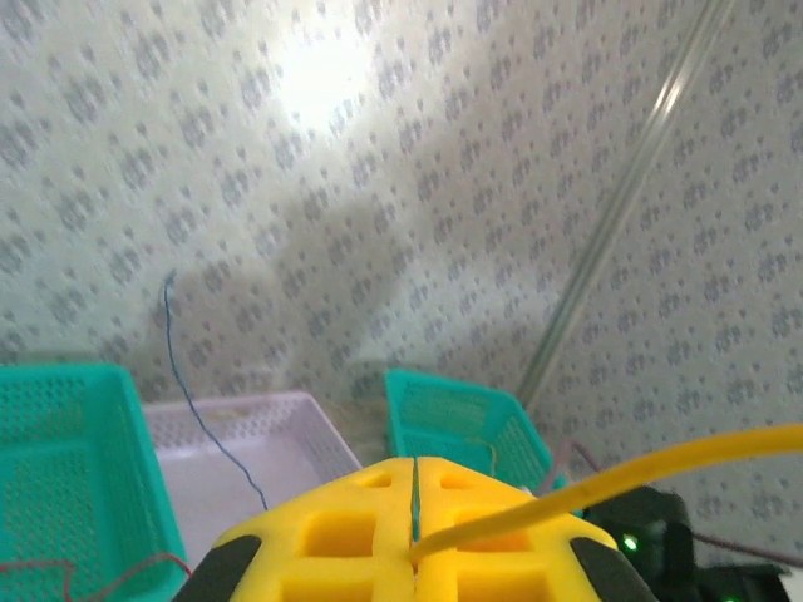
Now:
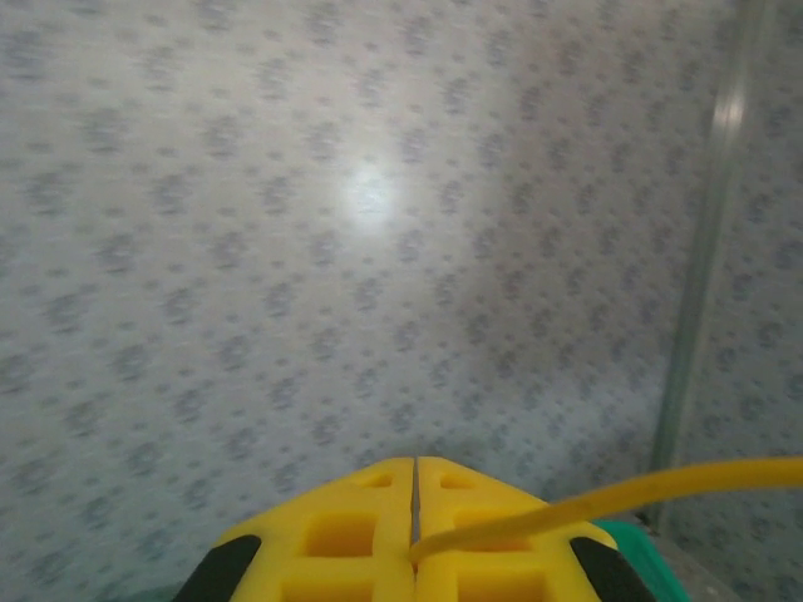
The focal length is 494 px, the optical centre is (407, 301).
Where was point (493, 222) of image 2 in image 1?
[469, 85]
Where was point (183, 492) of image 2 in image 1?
[110, 258]
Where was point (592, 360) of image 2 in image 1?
[514, 251]
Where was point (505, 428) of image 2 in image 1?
[425, 290]
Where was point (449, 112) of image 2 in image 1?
out of view
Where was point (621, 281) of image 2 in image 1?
[557, 186]
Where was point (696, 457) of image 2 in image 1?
[572, 359]
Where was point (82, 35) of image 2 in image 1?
out of view
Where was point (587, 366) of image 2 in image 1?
[508, 255]
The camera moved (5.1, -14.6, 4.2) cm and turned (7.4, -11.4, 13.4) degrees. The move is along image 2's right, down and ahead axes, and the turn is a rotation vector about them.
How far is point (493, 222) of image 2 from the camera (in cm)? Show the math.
In image 1: (469, 85)
Lens distortion: small
Corrected for the turn = (469, 85) rotated by (-7.4, 11.4, -13.4) degrees = (521, 131)
Shift in y = 131 − 222 = -91 px
Pixels from centre = 131 − 301 = -170 px
Depth = (focal length × move down − pixels from centre × move ahead) / shift = (494 × (-14.6) − (-170) × 4.2) / (-91) = (-7212.4 − (-714)) / (-91) = -6498.4 / (-91) = 71.4 cm
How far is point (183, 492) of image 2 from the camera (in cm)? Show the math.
In image 1: (110, 258)
Lens distortion: small
Corrected for the turn = (110, 258) rotated by (-7.4, 11.4, -13.4) degrees = (235, 376)
Shift in y = 376 − 492 = -116 px
Pixels from centre = 376 − 301 = 75 px
Depth = (focal length × move down − pixels from centre × move ahead) / shift = (494 × (-14.6) − 75 × 4.2) / (-116) = (-7212.4 − 315) / (-116) = -7527.4 / (-116) = 64.9 cm
